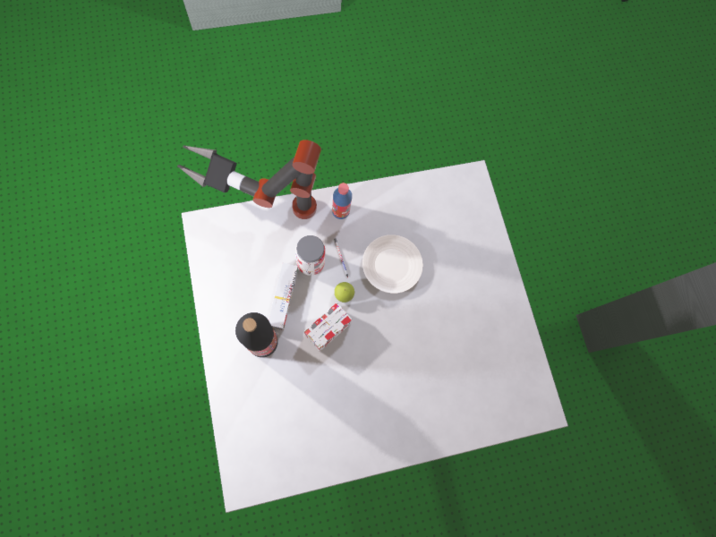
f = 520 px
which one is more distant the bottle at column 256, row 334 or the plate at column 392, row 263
the plate
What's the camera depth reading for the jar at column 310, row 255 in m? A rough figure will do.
about 1.4 m
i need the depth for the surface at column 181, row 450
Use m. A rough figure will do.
about 2.3 m
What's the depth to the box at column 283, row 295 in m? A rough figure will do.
about 1.5 m
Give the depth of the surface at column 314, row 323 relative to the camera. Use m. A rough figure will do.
about 1.4 m
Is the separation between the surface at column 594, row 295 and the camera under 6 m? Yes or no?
yes
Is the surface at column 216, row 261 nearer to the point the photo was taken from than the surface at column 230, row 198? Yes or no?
yes
